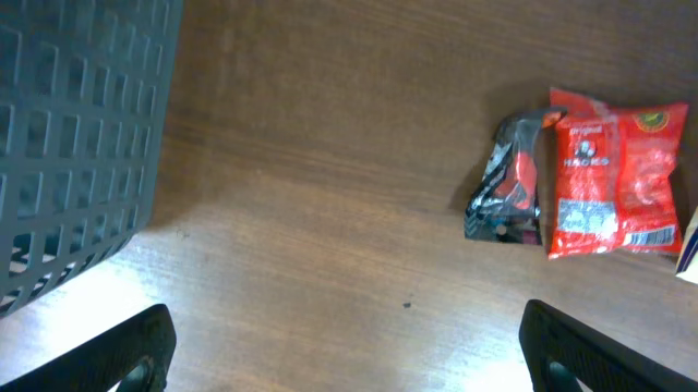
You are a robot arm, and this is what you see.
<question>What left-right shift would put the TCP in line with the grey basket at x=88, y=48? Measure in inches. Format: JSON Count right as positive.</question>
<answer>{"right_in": -6.6}</answer>
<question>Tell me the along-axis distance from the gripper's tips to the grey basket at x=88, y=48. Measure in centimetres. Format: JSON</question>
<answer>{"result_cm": 17.2}</answer>
